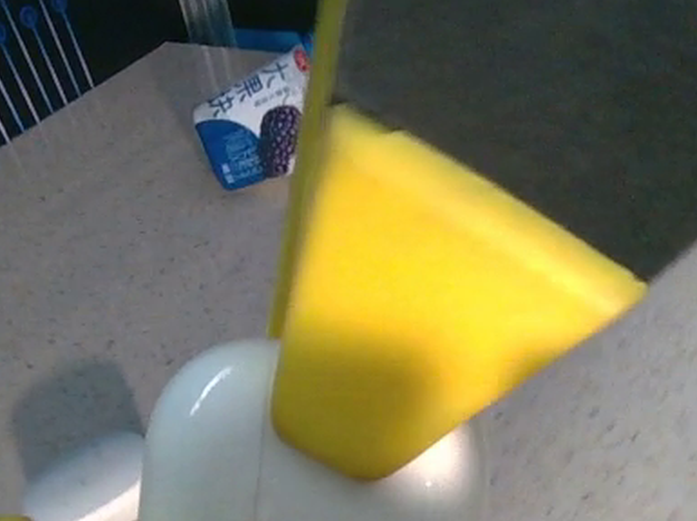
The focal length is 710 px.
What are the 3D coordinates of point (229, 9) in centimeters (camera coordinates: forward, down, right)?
(81.3, -28.2, -13.5)

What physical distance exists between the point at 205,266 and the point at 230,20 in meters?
0.455

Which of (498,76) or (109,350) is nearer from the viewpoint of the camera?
(498,76)

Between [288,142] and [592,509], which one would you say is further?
[288,142]

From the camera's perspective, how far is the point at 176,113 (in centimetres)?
64.9

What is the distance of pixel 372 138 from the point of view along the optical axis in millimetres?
65

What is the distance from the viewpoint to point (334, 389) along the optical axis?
77mm

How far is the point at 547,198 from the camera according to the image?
6.8cm

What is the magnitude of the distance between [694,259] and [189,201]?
13.45 inches

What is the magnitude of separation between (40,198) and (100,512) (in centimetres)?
33.6

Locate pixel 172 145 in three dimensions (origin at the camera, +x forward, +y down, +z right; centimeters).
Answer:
(59.8, -9.6, -14.7)

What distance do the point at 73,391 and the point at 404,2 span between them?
366 mm

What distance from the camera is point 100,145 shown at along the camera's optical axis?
616 mm

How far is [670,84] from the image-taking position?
70 mm

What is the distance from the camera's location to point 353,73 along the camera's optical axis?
2.63 inches

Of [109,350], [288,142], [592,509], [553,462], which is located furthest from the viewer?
[288,142]

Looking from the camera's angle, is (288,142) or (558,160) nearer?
(558,160)

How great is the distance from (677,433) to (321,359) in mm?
292

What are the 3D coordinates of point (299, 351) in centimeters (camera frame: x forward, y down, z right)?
(7.5, 1.0, -0.5)

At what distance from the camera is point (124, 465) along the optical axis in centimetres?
30.8

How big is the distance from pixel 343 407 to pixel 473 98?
0.117 feet

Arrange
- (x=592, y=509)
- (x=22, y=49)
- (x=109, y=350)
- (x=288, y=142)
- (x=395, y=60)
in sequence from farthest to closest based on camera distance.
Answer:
(x=22, y=49)
(x=288, y=142)
(x=109, y=350)
(x=592, y=509)
(x=395, y=60)

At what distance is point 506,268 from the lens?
0.219ft
